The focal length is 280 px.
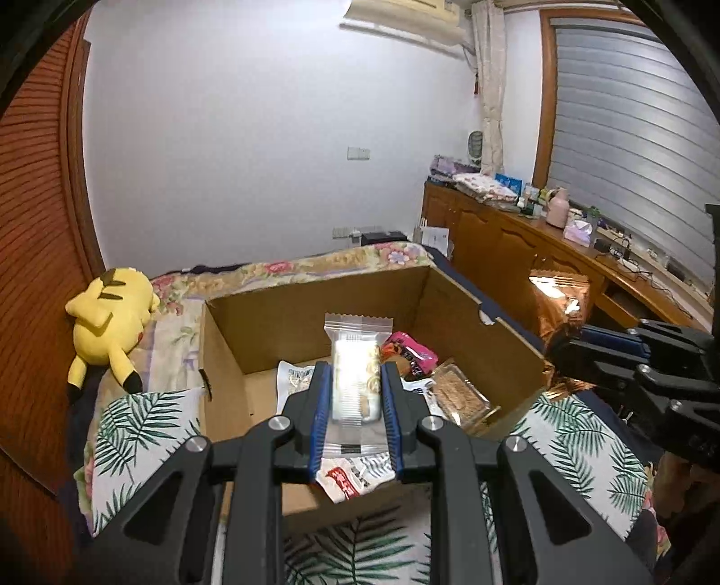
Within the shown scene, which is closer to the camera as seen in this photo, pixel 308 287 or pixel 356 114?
pixel 308 287

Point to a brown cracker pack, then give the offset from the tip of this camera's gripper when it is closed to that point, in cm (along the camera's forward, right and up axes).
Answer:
(461, 394), offset (17.7, 12.7, -8.2)

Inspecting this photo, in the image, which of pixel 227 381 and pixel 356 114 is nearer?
pixel 227 381

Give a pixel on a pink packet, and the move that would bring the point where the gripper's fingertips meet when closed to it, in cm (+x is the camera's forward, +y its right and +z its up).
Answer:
[412,349], offset (24.1, 7.5, -3.5)

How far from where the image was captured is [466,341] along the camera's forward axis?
333mm

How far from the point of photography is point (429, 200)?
6.903ft

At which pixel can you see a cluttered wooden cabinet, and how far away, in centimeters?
(518,239), 137.0 centimeters

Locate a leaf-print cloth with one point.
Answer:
(581, 446)

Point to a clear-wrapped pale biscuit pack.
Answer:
[356,369]

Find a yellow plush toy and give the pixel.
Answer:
(110, 324)

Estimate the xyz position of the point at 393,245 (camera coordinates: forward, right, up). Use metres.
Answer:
(1.356, 0.174, 0.265)

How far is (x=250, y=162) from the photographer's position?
5.034 feet

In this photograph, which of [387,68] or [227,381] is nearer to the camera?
[227,381]

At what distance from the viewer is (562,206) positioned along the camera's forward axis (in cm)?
121.8

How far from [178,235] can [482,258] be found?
206.0 cm

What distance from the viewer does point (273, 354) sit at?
0.35 metres

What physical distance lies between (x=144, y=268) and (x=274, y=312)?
1.93 meters

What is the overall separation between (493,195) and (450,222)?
45.1cm

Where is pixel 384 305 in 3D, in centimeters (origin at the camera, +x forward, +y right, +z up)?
(38.9, 3.8, -1.0)

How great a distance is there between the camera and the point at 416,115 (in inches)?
68.52

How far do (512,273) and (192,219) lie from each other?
2.07 m

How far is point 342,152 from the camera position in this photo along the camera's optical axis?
173.7 cm

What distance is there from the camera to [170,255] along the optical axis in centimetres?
161.6
